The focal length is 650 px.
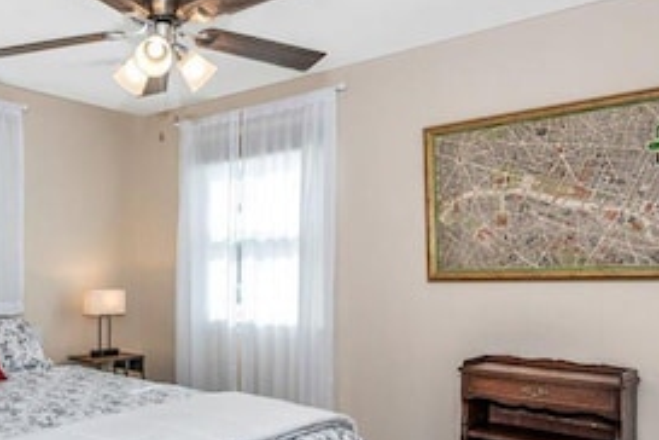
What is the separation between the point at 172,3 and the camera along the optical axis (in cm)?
233

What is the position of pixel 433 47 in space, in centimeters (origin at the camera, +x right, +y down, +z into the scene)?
(49, -91, 384)

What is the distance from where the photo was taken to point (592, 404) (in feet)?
9.93

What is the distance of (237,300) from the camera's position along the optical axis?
429cm

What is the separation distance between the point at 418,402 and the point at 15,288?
8.41 feet

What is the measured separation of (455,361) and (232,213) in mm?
1659

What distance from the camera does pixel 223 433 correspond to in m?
2.22

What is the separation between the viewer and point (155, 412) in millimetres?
2428

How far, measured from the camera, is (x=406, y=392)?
379cm

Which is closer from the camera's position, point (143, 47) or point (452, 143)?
point (143, 47)

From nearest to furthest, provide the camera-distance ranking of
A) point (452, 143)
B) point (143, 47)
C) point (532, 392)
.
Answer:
point (143, 47) < point (532, 392) < point (452, 143)

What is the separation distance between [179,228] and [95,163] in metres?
0.84

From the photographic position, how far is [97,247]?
181 inches

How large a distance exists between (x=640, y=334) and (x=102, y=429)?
2.41m

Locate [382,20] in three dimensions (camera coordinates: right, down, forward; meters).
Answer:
(0.21, -0.96, 3.45)

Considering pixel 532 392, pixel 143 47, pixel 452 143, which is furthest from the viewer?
pixel 452 143

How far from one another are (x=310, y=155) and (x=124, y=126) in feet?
5.53

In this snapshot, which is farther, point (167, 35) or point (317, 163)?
point (317, 163)

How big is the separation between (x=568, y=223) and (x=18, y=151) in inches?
125

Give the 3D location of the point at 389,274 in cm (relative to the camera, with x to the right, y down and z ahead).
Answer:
(29, 32, 388)

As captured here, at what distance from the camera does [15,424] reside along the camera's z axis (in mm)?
2285

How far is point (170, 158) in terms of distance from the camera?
4.74m
